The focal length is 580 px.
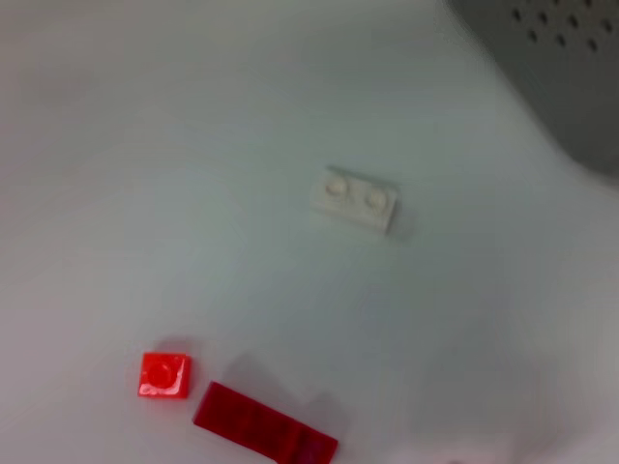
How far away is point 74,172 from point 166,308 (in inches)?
2.85

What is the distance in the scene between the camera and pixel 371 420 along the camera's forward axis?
0.22 metres

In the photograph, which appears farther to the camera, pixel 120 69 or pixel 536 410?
pixel 120 69

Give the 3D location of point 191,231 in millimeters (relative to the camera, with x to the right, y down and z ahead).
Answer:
(-51, -1, 242)

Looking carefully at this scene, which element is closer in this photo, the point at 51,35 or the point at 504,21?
the point at 504,21

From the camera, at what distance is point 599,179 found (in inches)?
9.67

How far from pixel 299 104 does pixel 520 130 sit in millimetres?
96

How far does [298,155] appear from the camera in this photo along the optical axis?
0.25 metres

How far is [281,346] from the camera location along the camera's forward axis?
0.749 feet

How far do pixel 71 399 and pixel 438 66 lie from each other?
20.5 cm

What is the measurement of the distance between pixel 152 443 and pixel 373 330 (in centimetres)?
9.3

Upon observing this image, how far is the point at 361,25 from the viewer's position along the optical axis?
268 mm

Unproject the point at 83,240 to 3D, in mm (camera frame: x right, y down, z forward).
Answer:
(-95, 3, 241)

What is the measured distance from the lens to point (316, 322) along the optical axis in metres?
0.23

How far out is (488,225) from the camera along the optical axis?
0.792 feet

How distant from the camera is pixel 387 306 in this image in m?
0.23

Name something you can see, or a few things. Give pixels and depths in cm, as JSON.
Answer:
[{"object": "white block", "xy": [356, 200], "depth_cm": 23.9}, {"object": "long red block", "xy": [264, 436], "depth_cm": 21.3}, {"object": "small red square block", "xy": [165, 374], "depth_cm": 21.9}]
